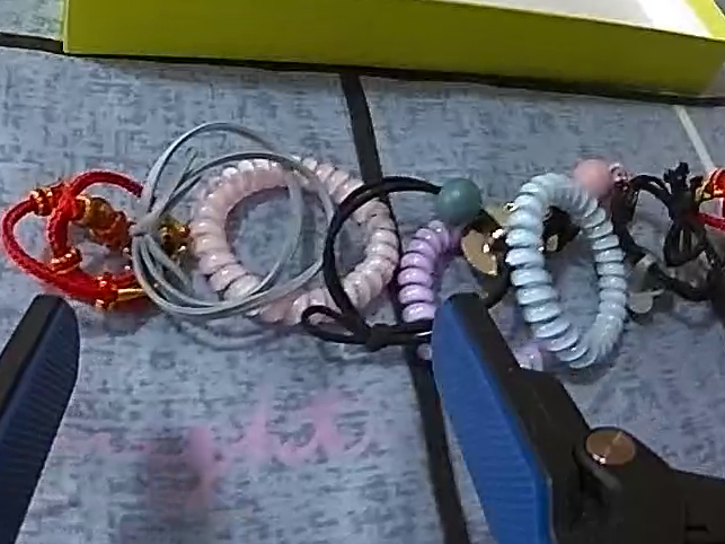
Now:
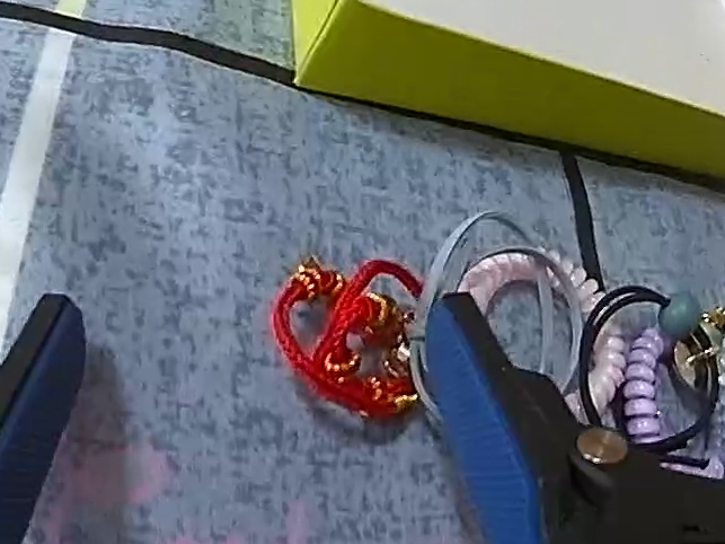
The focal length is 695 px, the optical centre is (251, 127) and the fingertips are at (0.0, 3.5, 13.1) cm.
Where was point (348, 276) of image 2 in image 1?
[66, 187]
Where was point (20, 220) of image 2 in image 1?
out of view
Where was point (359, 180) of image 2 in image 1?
[115, 119]
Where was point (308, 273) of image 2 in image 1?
[40, 192]
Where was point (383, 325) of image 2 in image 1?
[104, 228]
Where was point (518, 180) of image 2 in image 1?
[285, 102]
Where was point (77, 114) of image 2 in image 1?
out of view
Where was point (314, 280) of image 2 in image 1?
[44, 196]
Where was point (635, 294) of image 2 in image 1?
[396, 184]
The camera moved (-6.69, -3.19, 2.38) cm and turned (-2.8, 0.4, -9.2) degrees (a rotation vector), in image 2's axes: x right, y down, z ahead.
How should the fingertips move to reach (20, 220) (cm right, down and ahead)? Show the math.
Same point in image 1: out of view, so can't triangulate
Estimated depth ≈ 13.9 cm
Right of the camera ≈ -4.8 cm
Down from the camera ≈ 1.9 cm
From the fingertips = (right, down, depth) − fingertips = (-4.8, 1.9, 13.9) − (0.0, 3.5, 13.1) = (-4.8, -1.6, 0.8) cm
Is that point where the fingertips would close? maybe
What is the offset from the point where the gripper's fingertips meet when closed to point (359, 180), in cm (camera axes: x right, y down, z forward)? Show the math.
Same point in image 1: (115, 119)
Lens distortion: small
With the camera's turn undone = (115, 119) rotated by (2.8, -0.4, 9.2) degrees = (115, 63)
Disparity in x = 115 − 359 = -244 px
Pixels from centre = 115 − 251 = -136 px
Depth = (focal length × move right − pixels from centre × move ahead) ÷ disparity = (695 × (-6.69) − (-136) × 2.38) ÷ (-244) = (-4649.55 − (-323.68)) ÷ (-244) = -4325.87 ÷ (-244) = 17.7 cm
Right of the camera = (x − centre x) × depth ÷ focal length = (359 − 251) × 17.7 ÷ 695 = 2.8 cm
Down from the camera = (y − centre y) × depth ÷ focal length = (180 − 127) × 17.7 ÷ 695 = 1.3 cm
From the fingertips = (right, down, depth) − fingertips = (2.8, 1.3, 17.7) − (0.0, 3.5, 13.1) = (2.8, -2.2, 4.6) cm
Is that point where the fingertips would close? no
